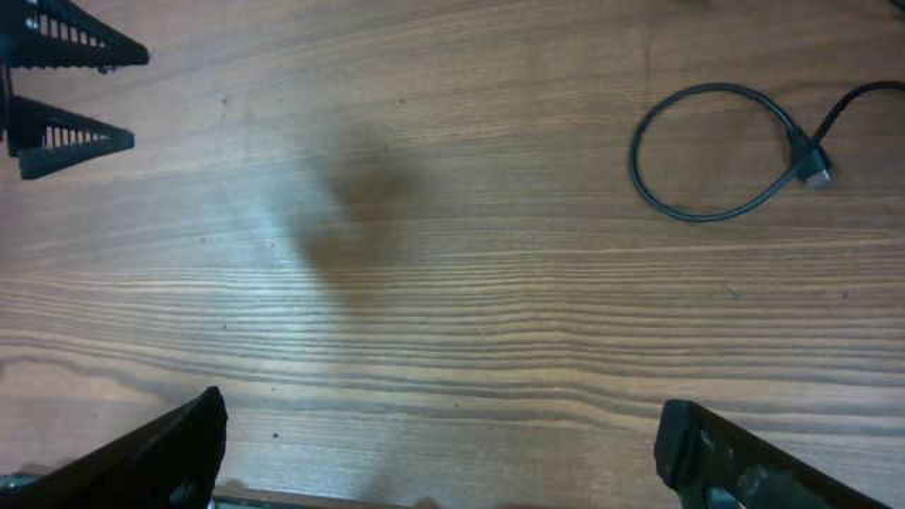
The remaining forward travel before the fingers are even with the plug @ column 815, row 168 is 0.283 m.
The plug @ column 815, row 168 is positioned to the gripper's right.
